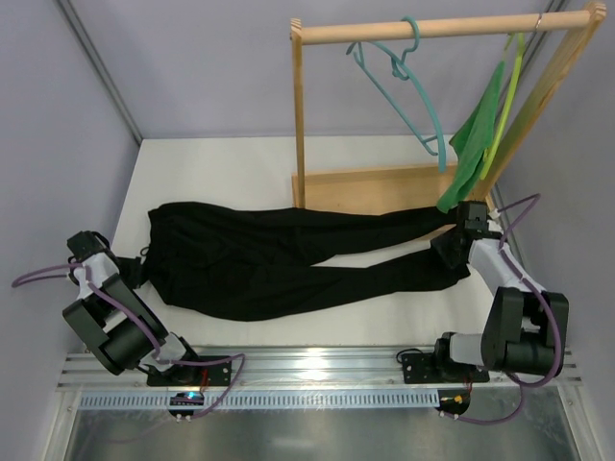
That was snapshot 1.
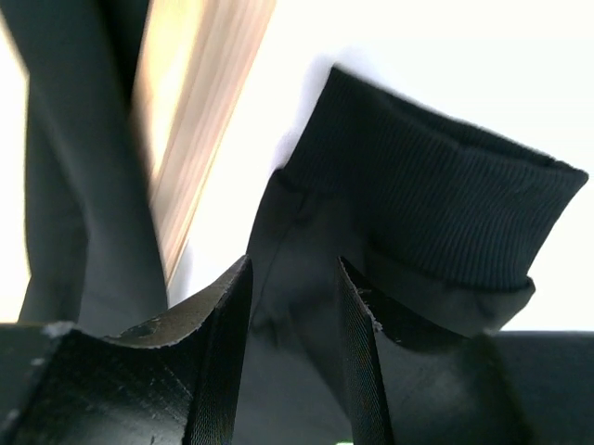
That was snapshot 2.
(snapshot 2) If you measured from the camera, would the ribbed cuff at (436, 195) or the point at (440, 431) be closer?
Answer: The point at (440, 431)
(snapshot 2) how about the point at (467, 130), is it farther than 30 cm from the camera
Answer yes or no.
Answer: No
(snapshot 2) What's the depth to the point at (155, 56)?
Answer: 10.8 cm
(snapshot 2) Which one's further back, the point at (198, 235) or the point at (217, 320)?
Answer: The point at (198, 235)
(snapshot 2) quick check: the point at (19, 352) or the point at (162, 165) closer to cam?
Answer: The point at (19, 352)
